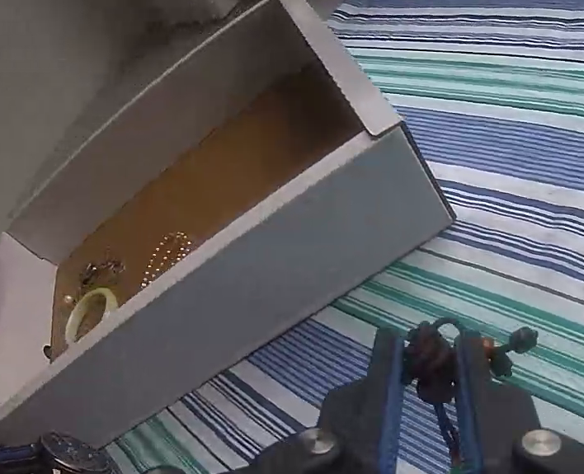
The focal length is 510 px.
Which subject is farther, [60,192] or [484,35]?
[60,192]

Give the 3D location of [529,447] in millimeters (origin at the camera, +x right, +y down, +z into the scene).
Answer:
(36, 34, 69)

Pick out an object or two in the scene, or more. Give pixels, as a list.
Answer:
- knotted dark cord [430, 368]

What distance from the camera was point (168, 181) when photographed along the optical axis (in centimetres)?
58.4

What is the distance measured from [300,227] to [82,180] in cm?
39.1

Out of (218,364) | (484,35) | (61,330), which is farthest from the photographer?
(61,330)

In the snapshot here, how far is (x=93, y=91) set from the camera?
3.346 feet

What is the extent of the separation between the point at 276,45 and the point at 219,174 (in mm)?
152

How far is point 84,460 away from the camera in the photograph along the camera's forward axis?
0.212 meters

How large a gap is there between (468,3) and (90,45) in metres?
0.822

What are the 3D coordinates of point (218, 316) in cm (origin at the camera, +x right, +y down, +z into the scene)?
(-5.1, 5.3, 34.0)

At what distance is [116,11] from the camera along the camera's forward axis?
98.2 cm

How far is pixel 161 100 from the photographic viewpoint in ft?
1.788

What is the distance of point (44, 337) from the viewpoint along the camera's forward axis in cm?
56.2

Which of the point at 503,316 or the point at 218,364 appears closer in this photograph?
the point at 503,316

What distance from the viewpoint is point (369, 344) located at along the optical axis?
32.3cm

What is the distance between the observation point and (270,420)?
0.333 m

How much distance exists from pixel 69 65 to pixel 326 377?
929mm
